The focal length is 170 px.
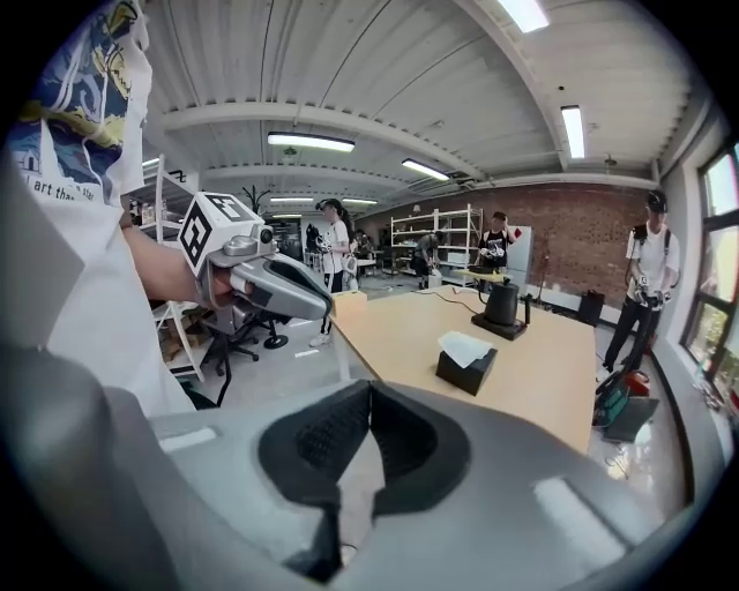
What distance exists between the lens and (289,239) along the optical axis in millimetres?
5168

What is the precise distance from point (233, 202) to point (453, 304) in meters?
0.976

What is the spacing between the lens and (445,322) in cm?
69.6

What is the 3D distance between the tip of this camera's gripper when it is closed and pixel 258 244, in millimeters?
182

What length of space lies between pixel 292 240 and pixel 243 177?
2.459 meters

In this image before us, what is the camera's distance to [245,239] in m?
0.163

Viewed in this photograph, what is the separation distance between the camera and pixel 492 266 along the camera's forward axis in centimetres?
213.7

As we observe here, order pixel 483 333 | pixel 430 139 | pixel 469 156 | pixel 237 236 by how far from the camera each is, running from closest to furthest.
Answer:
pixel 237 236, pixel 483 333, pixel 430 139, pixel 469 156

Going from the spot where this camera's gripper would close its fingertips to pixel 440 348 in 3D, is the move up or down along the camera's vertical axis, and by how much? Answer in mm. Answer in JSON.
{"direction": "down", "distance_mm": 118}

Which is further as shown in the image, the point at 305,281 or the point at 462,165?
the point at 462,165

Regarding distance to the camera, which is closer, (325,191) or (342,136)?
(342,136)

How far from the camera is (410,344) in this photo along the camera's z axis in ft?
1.814

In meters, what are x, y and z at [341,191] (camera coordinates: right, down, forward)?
(-0.928, -3.226, 4.914)

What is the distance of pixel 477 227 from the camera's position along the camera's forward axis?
3714 mm

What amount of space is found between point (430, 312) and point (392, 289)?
3.209m

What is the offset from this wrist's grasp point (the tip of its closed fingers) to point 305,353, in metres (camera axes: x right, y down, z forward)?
(-0.681, 0.567, 1.607)

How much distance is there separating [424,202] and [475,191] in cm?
168.4

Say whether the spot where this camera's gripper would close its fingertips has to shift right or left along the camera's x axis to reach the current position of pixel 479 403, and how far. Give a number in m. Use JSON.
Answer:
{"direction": "right", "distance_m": 0.242}

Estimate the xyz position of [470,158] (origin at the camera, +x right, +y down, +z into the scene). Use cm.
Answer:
(196.2, -269.1, 264.8)

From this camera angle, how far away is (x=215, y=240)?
129mm

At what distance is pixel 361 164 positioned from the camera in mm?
3339

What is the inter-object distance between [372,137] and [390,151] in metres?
0.600

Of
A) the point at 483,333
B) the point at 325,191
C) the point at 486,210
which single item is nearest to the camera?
the point at 483,333

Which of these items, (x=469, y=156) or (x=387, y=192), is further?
(x=387, y=192)

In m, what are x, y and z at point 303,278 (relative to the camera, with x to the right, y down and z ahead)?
(-0.081, -0.019, 0.200)

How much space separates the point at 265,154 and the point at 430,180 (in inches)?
149.09

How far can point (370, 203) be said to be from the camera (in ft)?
18.632
